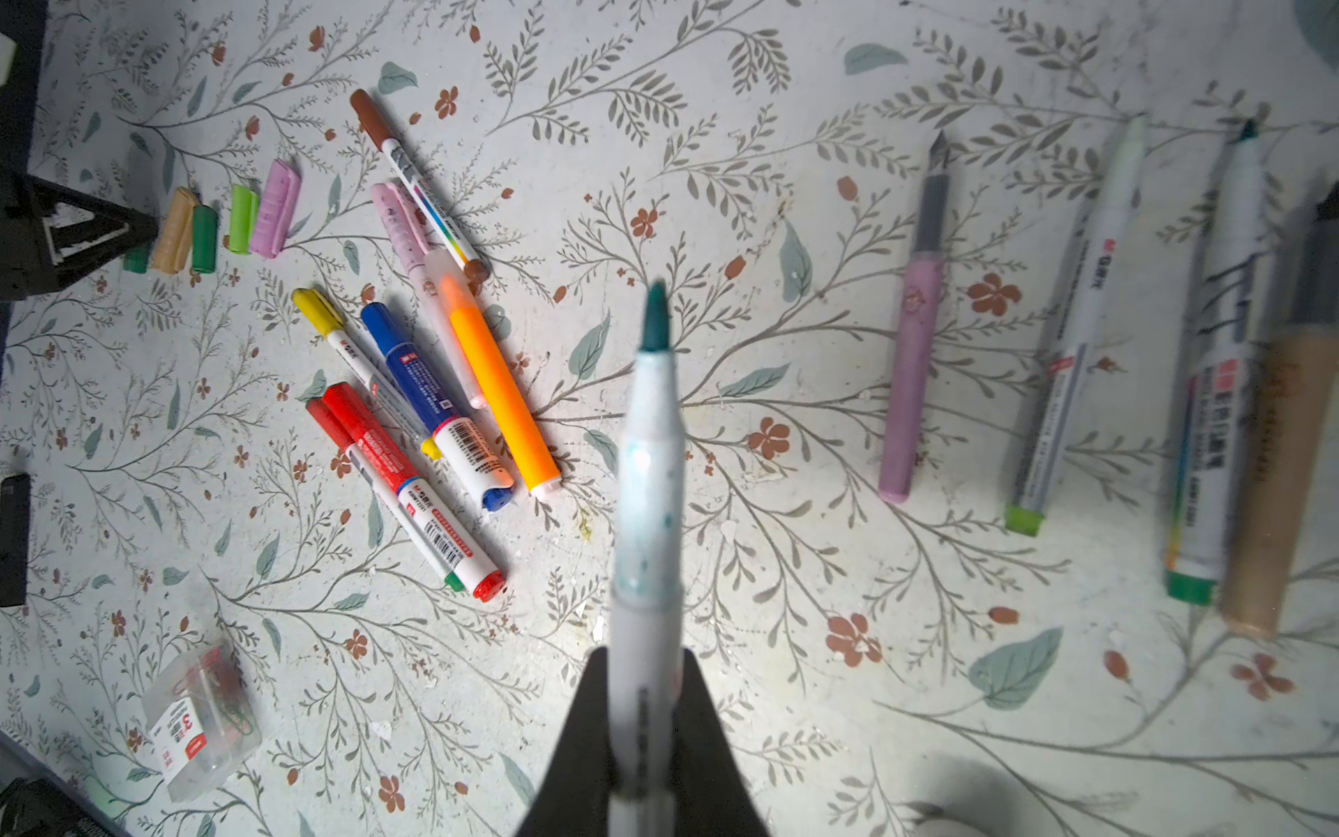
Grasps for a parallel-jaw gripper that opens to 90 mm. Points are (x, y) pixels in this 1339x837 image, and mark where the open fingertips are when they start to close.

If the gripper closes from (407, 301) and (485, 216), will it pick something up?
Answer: Yes

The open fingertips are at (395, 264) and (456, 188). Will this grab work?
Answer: Yes

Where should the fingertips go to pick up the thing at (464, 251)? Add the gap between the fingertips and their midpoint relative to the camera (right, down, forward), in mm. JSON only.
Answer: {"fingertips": [[414, 309], [492, 233]], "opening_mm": 61, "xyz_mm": [-102, -67, 247]}

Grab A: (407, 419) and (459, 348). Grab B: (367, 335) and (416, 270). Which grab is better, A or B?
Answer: A

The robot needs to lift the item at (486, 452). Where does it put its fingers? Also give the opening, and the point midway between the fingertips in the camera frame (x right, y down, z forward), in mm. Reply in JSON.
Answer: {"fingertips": [[415, 432], [469, 361]], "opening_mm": 49, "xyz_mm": [-106, -5, 244]}

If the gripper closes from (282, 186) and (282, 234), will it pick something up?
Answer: No

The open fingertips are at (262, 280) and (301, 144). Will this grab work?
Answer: Yes

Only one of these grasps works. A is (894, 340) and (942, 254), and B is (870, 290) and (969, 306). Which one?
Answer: B

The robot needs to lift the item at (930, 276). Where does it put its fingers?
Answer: [[867, 299], [969, 310]]

